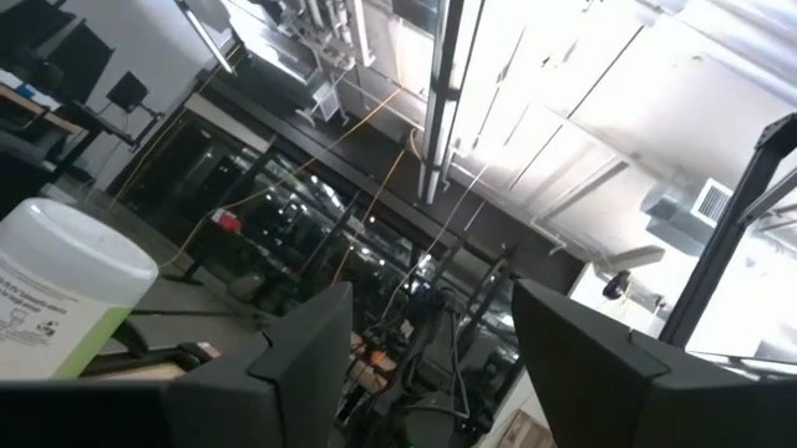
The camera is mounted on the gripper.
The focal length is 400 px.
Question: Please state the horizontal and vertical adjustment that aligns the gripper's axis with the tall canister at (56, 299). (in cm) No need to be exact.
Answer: left 25 centimetres, down 9 centimetres

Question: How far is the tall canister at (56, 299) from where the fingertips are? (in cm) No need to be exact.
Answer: 30 centimetres

